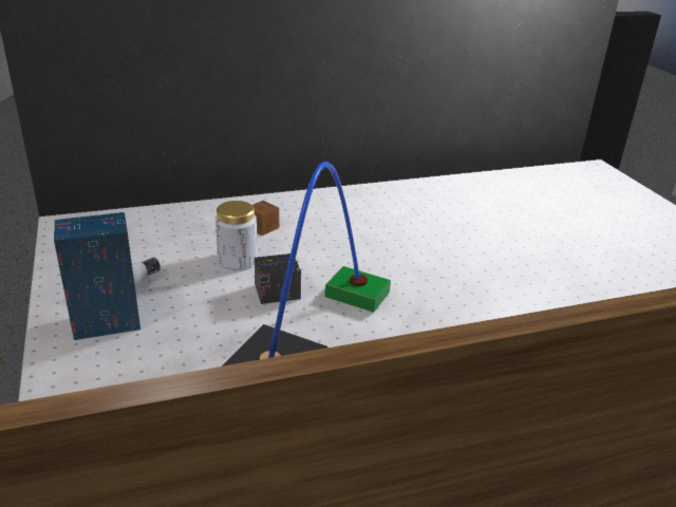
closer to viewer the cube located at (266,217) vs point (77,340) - point (77,340)
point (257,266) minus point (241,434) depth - 65.1 cm
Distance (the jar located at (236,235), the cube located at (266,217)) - 14.4 cm
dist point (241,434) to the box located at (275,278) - 64.3 cm
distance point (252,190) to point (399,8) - 49.3 cm
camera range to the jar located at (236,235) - 109.7 cm
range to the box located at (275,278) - 103.7 cm
